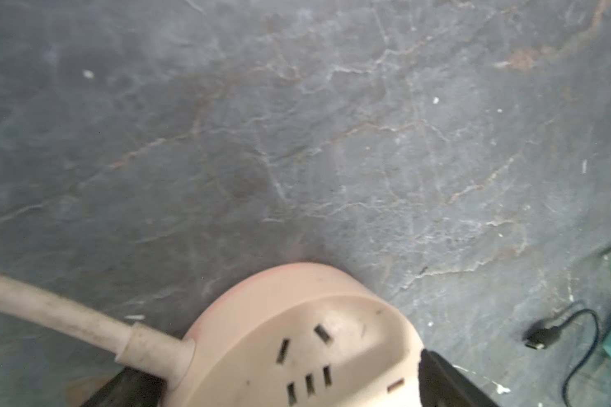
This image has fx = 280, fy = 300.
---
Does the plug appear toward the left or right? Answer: right
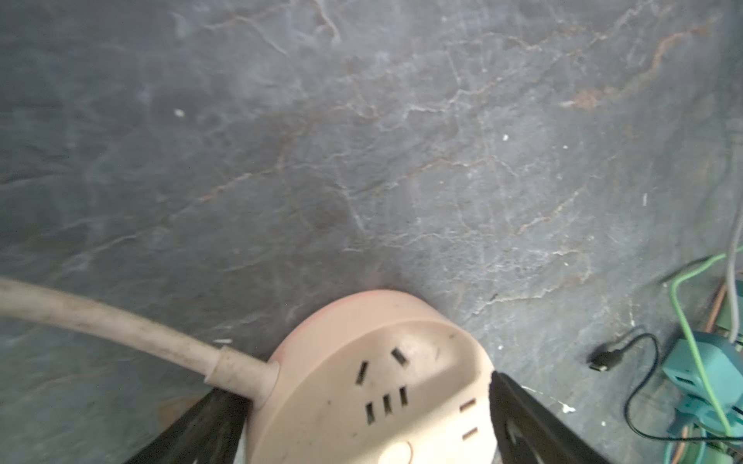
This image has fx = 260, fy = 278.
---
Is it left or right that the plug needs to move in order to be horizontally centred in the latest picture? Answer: left
